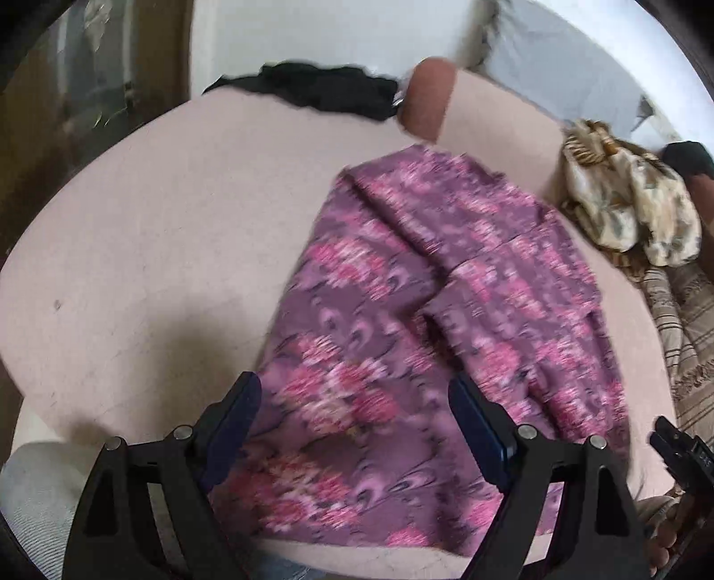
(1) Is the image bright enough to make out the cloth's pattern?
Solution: Yes, the lighting is bright enough that the pattern shows clearly.
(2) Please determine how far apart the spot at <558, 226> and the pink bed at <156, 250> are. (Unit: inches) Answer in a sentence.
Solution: Between the spot at <558, 226> and the pink bed at <156, 250>, the distance is 22.8 in.
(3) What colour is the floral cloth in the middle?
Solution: It's purple with pink flowers.
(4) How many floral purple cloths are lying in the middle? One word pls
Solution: One
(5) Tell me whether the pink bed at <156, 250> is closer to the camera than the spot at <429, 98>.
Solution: yep
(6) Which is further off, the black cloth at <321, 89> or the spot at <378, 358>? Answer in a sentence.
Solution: Of the two, the black cloth at <321, 89> and the spot at <378, 358>, the farther is the black cloth at <321, 89>.
